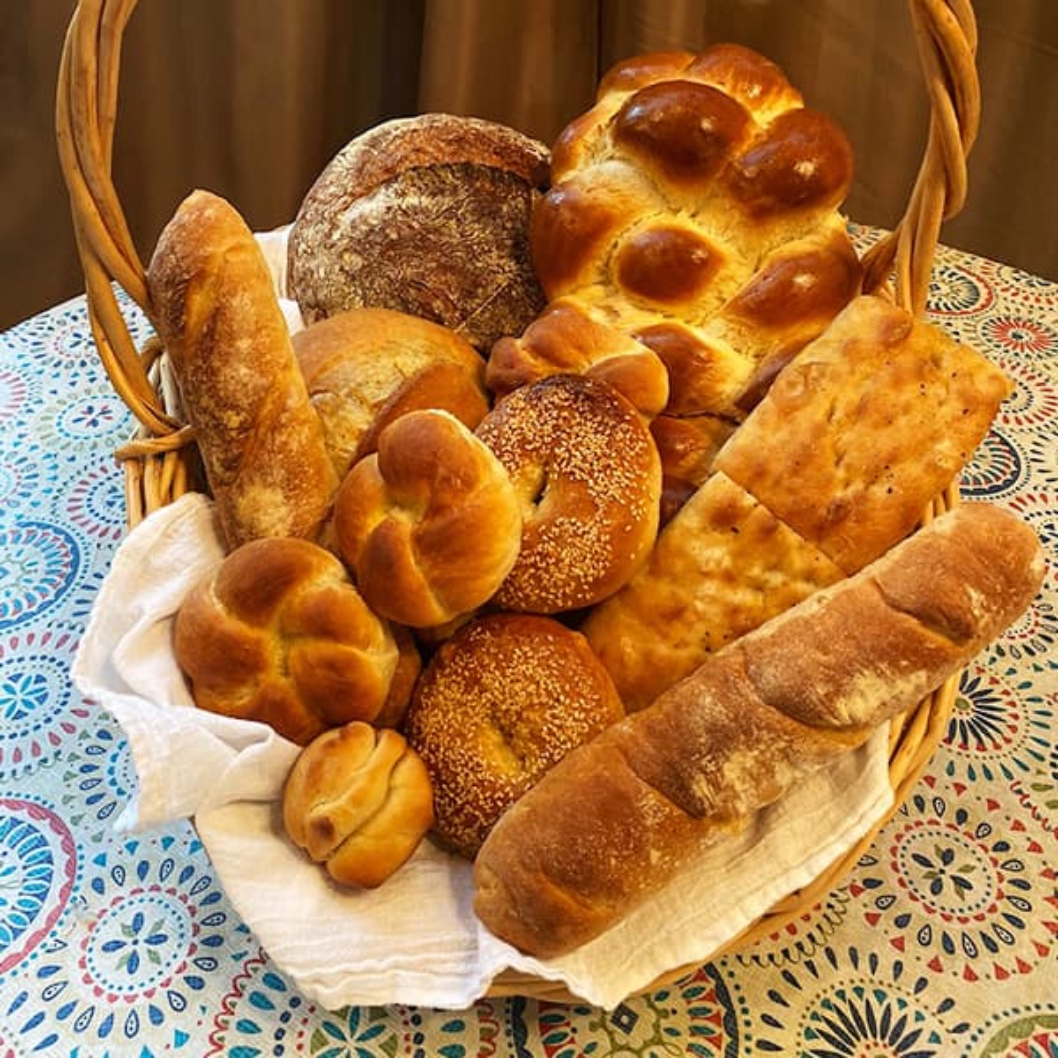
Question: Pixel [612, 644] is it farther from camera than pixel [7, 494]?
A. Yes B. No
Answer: B.

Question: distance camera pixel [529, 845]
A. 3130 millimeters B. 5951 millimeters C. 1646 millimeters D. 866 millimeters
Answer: D.

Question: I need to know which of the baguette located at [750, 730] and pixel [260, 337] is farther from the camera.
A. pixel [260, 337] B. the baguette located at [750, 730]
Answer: A.

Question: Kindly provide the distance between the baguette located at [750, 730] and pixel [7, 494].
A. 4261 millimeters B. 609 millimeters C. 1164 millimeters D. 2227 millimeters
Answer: B.

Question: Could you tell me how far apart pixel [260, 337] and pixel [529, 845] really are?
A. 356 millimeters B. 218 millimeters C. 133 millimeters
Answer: A.

